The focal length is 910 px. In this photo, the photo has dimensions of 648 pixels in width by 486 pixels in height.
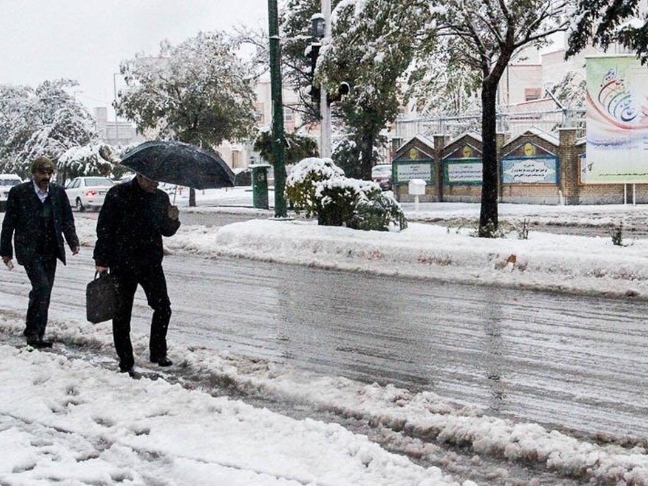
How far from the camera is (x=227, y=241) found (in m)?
18.5

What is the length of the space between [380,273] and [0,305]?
5.76 metres

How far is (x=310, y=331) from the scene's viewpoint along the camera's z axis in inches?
365

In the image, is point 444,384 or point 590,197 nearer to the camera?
point 444,384

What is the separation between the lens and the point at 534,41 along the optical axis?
55.8 ft

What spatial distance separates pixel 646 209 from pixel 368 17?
49.5ft

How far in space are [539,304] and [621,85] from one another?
2008cm

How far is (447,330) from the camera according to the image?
9261 mm

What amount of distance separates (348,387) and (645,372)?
2444mm

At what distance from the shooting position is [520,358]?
7.87 m

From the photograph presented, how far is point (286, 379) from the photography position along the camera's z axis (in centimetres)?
693

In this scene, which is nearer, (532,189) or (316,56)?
(316,56)

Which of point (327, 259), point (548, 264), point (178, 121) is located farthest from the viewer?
point (178, 121)

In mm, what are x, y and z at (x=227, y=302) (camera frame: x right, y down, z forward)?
(-1205, 739, 11342)

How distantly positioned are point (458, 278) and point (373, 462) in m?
8.51

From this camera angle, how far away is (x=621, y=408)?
20.5 ft

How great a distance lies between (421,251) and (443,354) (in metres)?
6.70

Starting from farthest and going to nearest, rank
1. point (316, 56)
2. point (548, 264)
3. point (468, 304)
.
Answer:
1. point (316, 56)
2. point (548, 264)
3. point (468, 304)

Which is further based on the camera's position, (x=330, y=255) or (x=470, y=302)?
(x=330, y=255)

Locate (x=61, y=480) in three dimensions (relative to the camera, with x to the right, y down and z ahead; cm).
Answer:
(-140, 127, 484)

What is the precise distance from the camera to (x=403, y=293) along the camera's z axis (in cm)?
1202

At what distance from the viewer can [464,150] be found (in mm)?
34296

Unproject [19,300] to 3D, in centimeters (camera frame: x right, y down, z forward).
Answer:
(-385, 72, 1145)
